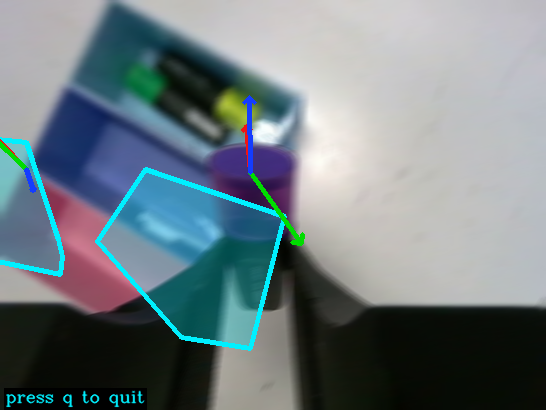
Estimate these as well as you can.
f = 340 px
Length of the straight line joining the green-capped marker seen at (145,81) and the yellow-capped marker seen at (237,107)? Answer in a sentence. Taking depth into account, the green-capped marker seen at (145,81) and the yellow-capped marker seen at (237,107) are 88 mm apart.
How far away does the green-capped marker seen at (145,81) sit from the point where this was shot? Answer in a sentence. The estimated depth of the green-capped marker seen at (145,81) from the camera is 300 mm.
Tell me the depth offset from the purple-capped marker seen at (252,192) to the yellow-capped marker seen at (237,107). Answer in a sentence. The range offset of the yellow-capped marker seen at (237,107) beyond the purple-capped marker seen at (252,192) is 186 mm.
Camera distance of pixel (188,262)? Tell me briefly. Measured from the camera, pixel (188,262) is 253 mm away.
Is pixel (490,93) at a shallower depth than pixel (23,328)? no
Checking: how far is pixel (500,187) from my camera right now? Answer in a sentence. As far as I can tell, pixel (500,187) is 293 mm from the camera.
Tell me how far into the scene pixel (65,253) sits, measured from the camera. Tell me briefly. The depth of pixel (65,253) is 315 mm.
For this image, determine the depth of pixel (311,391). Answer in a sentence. Seen from the camera, pixel (311,391) lies at a depth of 66 mm.
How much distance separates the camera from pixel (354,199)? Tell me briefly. The depth of pixel (354,199) is 306 mm.
